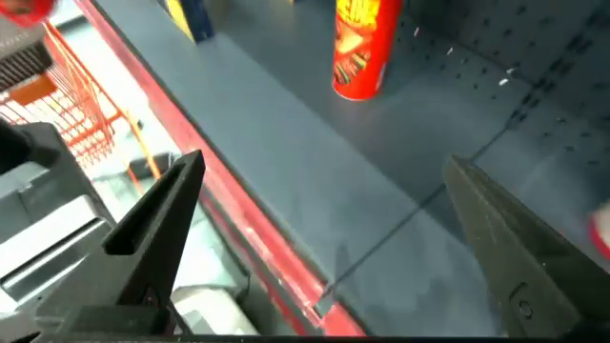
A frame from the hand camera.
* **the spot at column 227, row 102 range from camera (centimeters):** 43.5
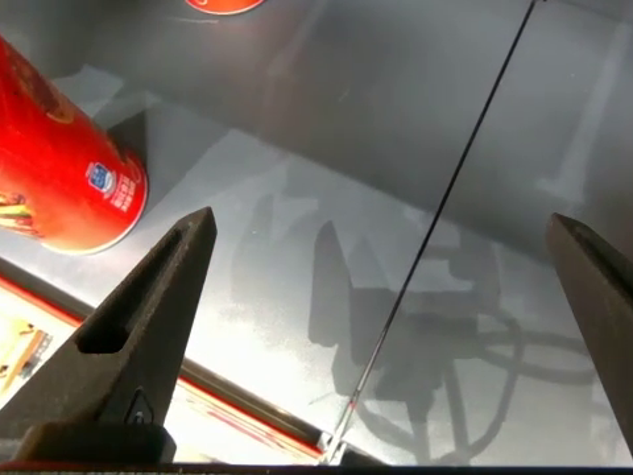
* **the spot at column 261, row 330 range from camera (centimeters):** 24.1
